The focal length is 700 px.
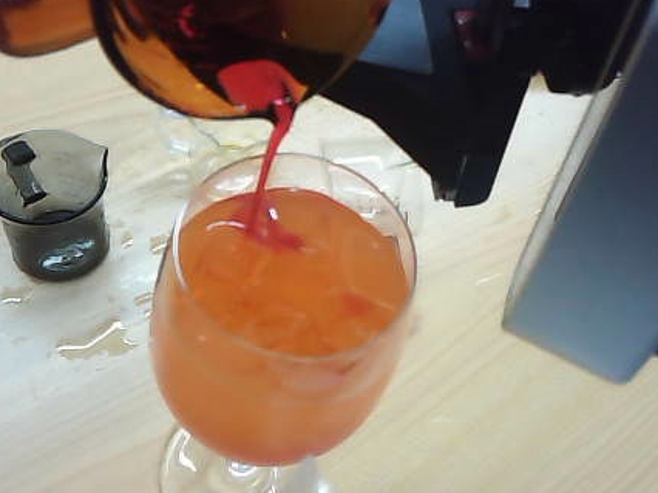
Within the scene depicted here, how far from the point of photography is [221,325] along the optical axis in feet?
0.540

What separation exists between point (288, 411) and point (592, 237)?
0.333 feet

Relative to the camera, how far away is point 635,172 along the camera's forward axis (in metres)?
0.087

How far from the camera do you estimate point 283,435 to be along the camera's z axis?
185 millimetres

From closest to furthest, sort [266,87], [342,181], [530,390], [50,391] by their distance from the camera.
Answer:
[266,87], [342,181], [50,391], [530,390]

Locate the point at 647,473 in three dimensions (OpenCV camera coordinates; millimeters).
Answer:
(174, 124, 384)

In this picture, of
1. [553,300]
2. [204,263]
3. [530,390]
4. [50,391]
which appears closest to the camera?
[553,300]

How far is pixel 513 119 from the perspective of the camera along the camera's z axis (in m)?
0.182

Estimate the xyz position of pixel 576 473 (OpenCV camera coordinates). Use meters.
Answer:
(0.133, 0.122, 0.376)

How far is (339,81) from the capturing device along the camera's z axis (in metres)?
0.166

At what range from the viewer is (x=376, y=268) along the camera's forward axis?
0.182m

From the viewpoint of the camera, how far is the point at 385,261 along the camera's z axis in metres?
0.183

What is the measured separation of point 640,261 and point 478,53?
0.291 feet

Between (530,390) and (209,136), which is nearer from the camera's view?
(530,390)

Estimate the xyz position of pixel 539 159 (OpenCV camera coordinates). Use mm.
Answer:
(150, -61, 503)

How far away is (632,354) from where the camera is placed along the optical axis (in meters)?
0.109

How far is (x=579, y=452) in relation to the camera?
1.259 feet

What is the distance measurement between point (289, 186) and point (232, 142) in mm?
277

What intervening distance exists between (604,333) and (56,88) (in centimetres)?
42.8

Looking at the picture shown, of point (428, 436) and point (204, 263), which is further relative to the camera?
point (428, 436)

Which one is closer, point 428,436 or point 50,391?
point 50,391

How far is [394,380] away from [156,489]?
0.137m

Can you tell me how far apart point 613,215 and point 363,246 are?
9.7 cm
